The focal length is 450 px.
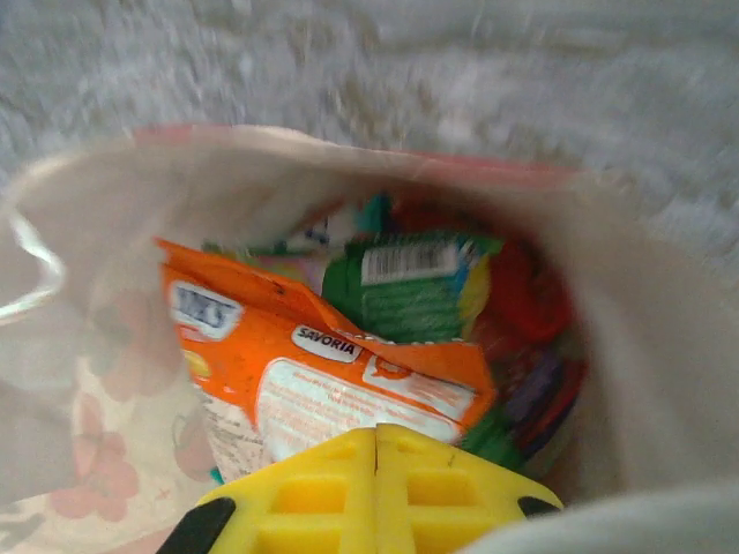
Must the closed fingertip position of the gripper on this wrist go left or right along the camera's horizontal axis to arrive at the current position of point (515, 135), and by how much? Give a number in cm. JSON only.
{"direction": "right", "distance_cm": 11.0}

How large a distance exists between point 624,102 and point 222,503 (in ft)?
1.205

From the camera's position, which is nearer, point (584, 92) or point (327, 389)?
point (327, 389)

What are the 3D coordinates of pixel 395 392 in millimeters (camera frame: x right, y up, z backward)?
(7, -33, -129)

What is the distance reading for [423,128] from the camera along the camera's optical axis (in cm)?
36.8

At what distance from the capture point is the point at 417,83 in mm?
373

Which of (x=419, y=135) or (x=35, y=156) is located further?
(x=35, y=156)

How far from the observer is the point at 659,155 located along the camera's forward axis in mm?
313

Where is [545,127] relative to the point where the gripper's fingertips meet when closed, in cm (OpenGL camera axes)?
(13.0, 14.9, -24.5)

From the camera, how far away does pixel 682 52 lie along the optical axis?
1.032 ft

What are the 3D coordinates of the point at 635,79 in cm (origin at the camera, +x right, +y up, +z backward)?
(19.1, 14.3, -32.2)

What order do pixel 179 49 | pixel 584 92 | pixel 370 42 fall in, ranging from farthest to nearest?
pixel 179 49
pixel 370 42
pixel 584 92

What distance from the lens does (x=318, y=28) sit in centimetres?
40.7

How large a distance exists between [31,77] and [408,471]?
65.6 cm

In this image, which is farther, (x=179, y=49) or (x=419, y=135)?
(x=179, y=49)

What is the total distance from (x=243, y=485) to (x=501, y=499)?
0.038 meters

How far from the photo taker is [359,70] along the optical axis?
1.281 feet

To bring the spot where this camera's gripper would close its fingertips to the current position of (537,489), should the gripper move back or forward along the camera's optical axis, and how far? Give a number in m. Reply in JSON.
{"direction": "back", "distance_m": 0.028}

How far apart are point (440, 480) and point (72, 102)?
1.937 feet

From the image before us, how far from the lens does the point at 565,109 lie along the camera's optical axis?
33.5cm

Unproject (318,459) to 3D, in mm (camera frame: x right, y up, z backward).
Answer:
(-9, -31, -76)

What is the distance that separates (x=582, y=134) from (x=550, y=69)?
0.189 ft

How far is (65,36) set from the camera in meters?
0.508

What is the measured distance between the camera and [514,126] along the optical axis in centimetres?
34.6

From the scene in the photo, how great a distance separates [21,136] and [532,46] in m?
0.556

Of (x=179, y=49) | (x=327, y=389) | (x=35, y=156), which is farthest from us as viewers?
(x=35, y=156)

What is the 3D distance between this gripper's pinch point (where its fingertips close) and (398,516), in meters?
0.034
